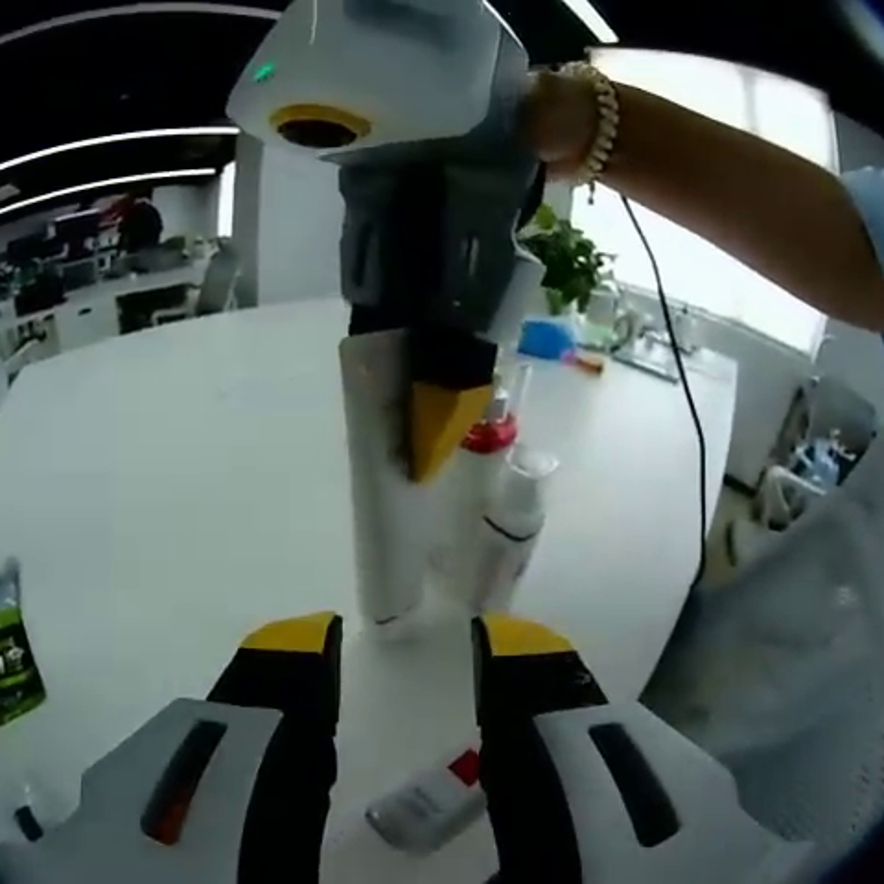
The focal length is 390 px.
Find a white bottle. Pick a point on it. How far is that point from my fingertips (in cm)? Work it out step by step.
Where the fingertips would meet: at (404, 593), depth ≈ 12.4 cm
White bottle: at (509, 525), depth ≈ 20.0 cm
Forward = object depth − fingertip depth = 20.0 − 12.4 = 7.6 cm
Right of the fingertips ≈ 5.4 cm
Down from the fingertips ≈ -0.6 cm
Distance = √(forward² + right² + down²) = √(7.6² + 5.4² + (-0.6)²) = 9.3 cm
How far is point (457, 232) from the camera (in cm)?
11.3
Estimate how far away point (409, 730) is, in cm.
17.0
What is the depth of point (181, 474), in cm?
34.5
